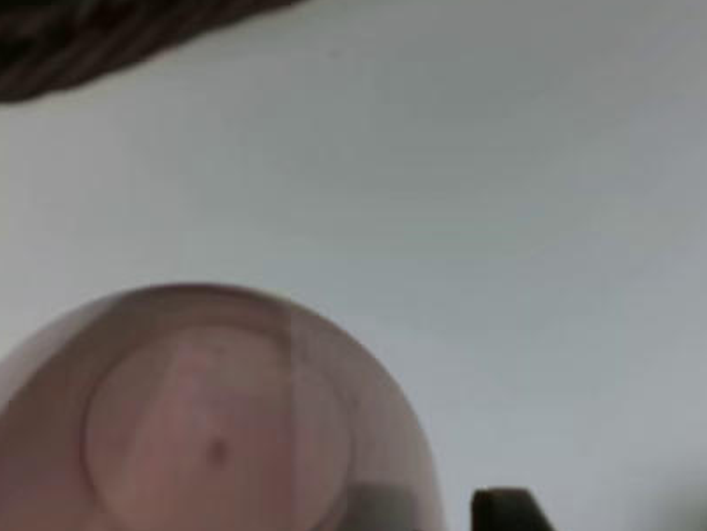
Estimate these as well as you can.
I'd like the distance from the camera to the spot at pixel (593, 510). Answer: Looking through the camera, the spot at pixel (593, 510) is about 295 mm away.
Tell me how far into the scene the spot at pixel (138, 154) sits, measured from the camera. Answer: From the lens, the spot at pixel (138, 154) is about 306 mm away.
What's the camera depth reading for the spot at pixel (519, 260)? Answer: The image puts the spot at pixel (519, 260) at a depth of 291 mm.
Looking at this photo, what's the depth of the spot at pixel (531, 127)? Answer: Seen from the camera, the spot at pixel (531, 127) lies at a depth of 285 mm.
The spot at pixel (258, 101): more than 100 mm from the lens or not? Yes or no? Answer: yes
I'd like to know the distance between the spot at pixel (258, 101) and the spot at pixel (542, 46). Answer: The spot at pixel (258, 101) and the spot at pixel (542, 46) sit about 79 mm from each other.
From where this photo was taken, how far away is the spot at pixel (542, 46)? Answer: From the lens, the spot at pixel (542, 46) is about 282 mm away.
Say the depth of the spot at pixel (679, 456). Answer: The spot at pixel (679, 456) sits 289 mm from the camera.
